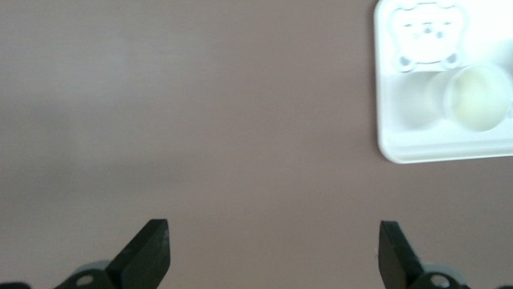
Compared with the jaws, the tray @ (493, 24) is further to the right in the image.
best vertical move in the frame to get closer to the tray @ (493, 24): up
